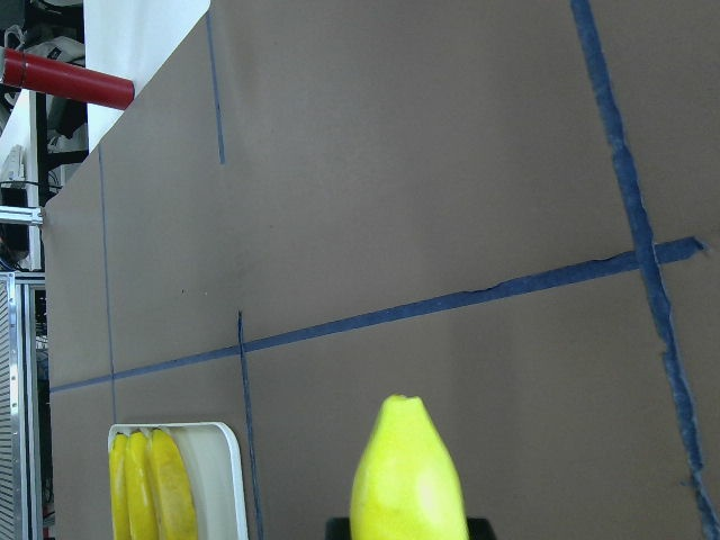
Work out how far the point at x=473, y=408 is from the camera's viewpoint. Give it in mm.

around 336 millimeters

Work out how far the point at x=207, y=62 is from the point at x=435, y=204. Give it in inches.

around 15.4 inches

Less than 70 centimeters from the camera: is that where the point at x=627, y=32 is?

yes

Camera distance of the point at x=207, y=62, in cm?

around 60.8 centimeters

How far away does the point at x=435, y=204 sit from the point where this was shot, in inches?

around 14.2 inches

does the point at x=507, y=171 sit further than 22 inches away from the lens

no

